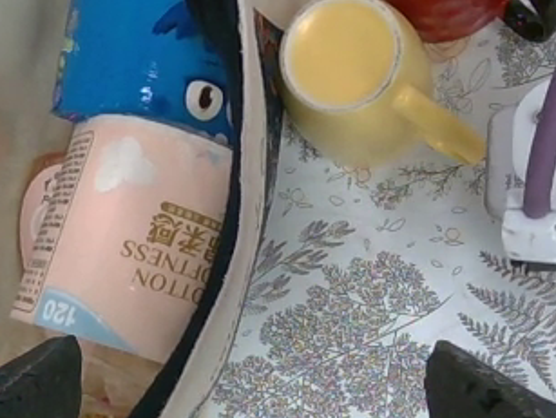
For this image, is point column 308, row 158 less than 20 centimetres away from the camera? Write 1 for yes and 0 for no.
0

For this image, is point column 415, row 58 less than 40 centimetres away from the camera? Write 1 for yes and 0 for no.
1

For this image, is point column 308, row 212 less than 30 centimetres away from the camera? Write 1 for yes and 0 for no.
0

